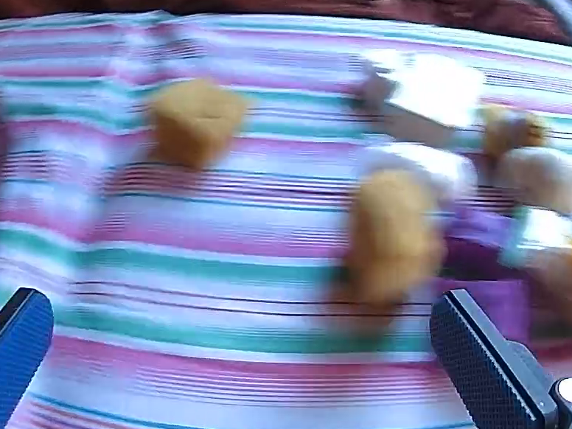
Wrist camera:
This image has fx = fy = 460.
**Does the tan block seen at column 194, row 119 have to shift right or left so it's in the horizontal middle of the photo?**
right

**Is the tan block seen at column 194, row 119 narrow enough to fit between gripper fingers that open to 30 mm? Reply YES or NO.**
NO

